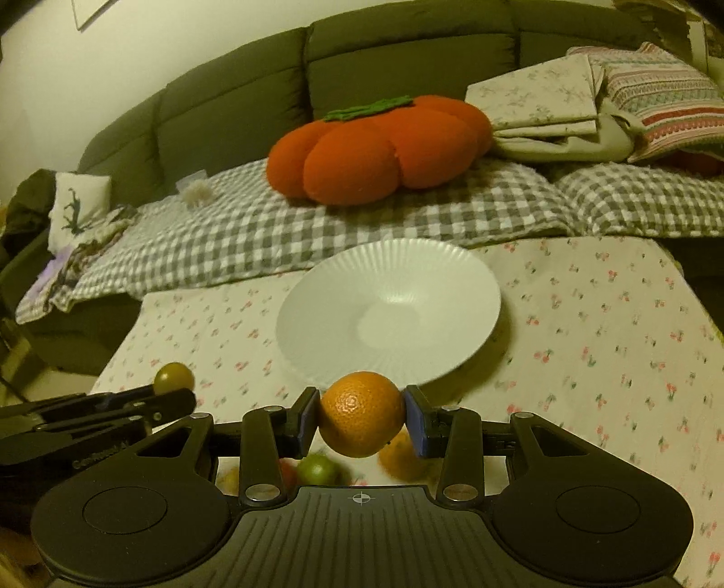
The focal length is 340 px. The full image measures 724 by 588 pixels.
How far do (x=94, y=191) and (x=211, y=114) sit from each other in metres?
0.568

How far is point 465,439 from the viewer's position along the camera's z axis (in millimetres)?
79

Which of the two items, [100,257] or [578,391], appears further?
[100,257]

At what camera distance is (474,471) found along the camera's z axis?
0.064 m

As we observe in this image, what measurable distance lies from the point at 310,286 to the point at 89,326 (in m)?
0.718

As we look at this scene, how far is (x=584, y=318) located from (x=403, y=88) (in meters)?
0.746

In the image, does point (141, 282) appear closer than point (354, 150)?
No

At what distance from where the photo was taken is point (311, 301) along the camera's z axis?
13.98 inches

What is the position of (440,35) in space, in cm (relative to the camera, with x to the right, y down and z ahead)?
(20.2, -71.9, 63.8)

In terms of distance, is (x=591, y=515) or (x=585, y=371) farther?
(x=585, y=371)

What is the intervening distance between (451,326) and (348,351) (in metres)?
0.098

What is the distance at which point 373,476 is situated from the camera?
227mm

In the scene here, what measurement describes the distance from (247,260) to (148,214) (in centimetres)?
67.9

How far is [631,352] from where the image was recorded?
9.24 inches

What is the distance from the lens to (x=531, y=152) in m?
0.478

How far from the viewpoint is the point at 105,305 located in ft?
1.954

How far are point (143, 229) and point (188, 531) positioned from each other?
0.963 m

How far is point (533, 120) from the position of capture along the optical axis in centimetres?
45.2

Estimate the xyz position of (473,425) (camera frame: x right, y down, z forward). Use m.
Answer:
(0.030, 0.031, 0.086)

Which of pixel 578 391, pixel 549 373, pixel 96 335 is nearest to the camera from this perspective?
pixel 578 391

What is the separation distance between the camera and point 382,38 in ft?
2.247

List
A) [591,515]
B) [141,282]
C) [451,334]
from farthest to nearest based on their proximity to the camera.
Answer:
[141,282] > [451,334] > [591,515]

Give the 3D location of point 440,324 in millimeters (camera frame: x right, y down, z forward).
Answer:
(73, 10, 313)
